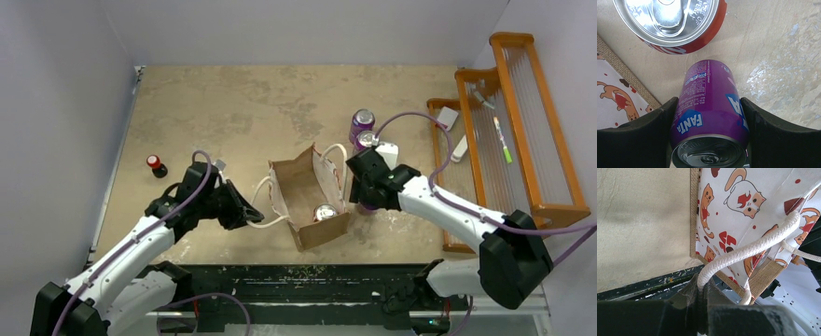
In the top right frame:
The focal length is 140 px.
### How far does the purple Fanta drink can at (706, 82) lie from the point of view of this shot, in cm?
12.4 centimetres

### If I'm looking through this camera, how far away is the surface at (617, 27), in cm?
17.7 centimetres

### What distance separates the surface at (701, 118) from the camera, in cm?
9.3 centimetres

### Depth reading at the surface at (716, 45), in cm?
18.7 centimetres

### Camera distance of the surface at (755, 65), in cm?
19.7 centimetres

